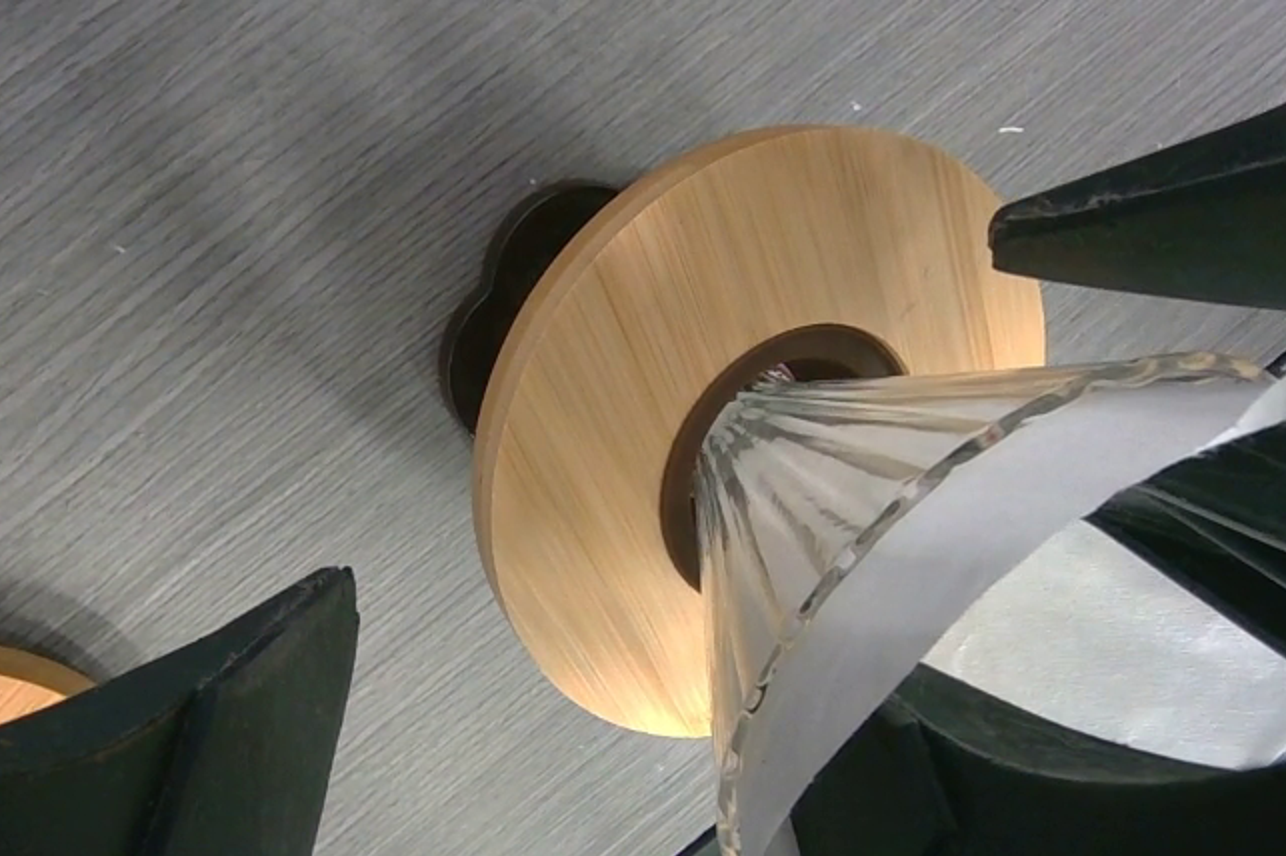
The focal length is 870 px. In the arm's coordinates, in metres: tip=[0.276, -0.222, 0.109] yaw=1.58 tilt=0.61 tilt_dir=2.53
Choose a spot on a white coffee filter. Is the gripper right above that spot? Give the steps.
White coffee filter: at (995, 501)
Spot straight below the gripper: (547, 589)
Offset right in the image ≈ 0.014 m
Offset up in the image ≈ 0.043 m
Image right, in the arm's axes = (cos(yaw), sin(yaw)) = (cos(1.58), sin(1.58)) = (-0.009, 1.000)
Image up, in the arm's axes = (-sin(yaw), cos(yaw)) = (-1.000, -0.009)
Move = offset right × image right + offset up × image up = 0.014 × (-0.009, 1.000) + 0.043 × (-1.000, -0.009) = (-0.043, 0.014) m
Target = tip + move = (0.276, -0.222) + (-0.043, 0.014) = (0.233, -0.208) m
Length of the move = √((-0.043)² + 0.014²) = 0.045 m
Lined up (within 0.02 m)? 0.045 ≥ 0.02, so no
